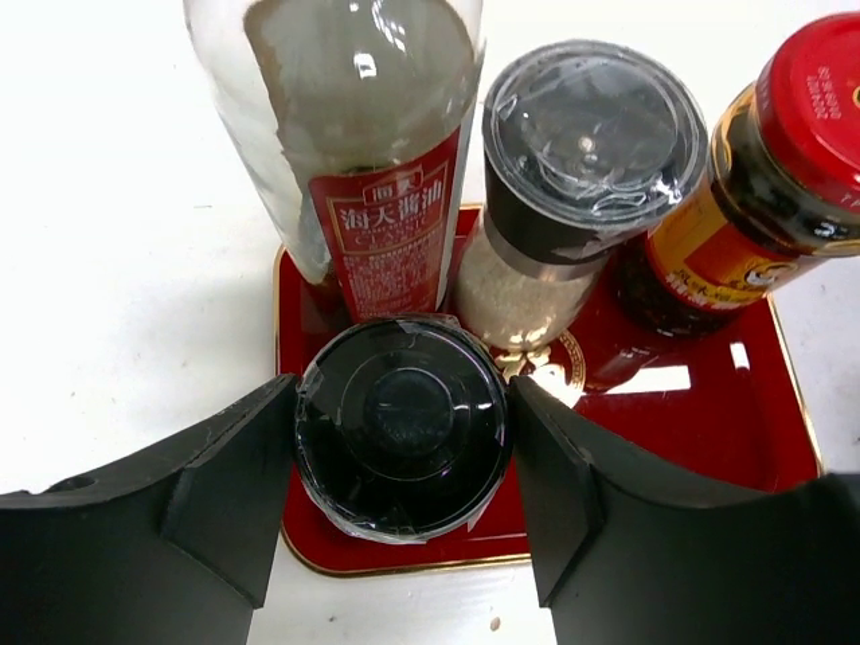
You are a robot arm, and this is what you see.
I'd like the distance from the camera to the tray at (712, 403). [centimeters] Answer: Close to 25.3 cm.
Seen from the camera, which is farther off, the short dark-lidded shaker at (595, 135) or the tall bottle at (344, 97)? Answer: The short dark-lidded shaker.
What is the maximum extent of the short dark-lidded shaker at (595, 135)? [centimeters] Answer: About 11.7 cm.
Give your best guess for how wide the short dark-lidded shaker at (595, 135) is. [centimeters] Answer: 5.0 cm, roughly.
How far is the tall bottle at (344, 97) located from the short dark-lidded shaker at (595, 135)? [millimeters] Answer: About 74 mm.
